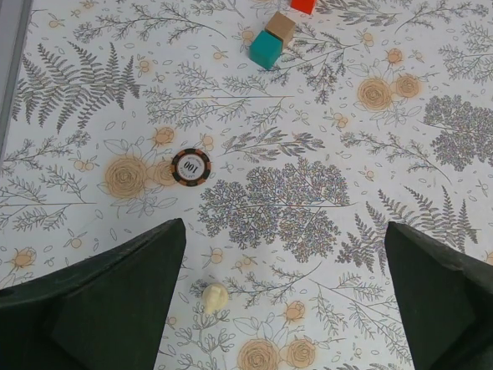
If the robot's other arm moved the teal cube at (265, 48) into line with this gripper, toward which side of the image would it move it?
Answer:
right
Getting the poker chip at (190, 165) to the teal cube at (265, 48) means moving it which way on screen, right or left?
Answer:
right
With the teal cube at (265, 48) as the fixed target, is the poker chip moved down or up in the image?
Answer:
up
